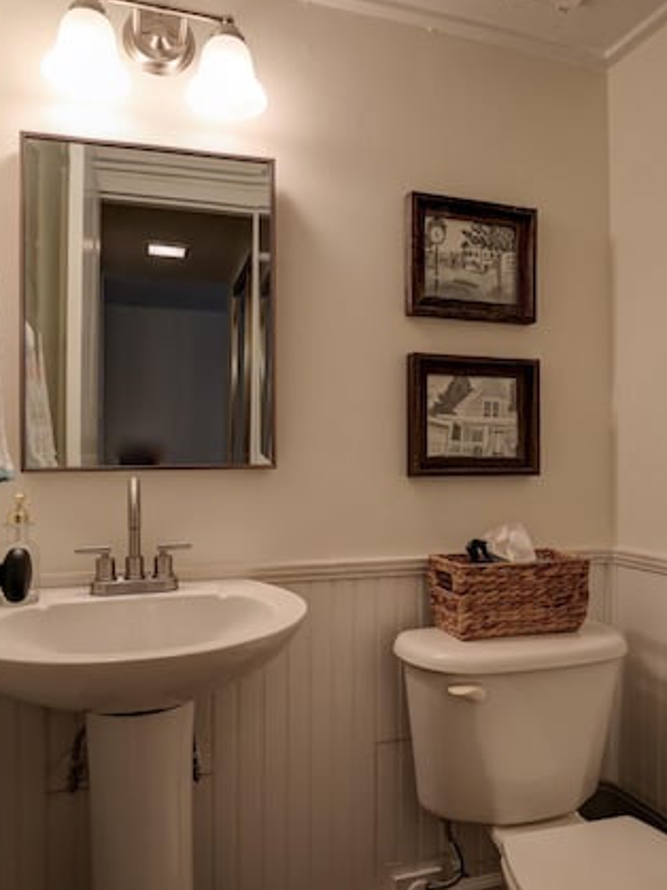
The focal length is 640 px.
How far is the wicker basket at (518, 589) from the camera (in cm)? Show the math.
Edge pixels: (427, 595), (590, 587)
True size ≈ 35.2 cm
Apparent size = √((590 - 427)² + (595 - 587)²) = 163 px
Distance = focal length × true size / apparent size = 640 × 35.2 / 163 = 138.2 cm
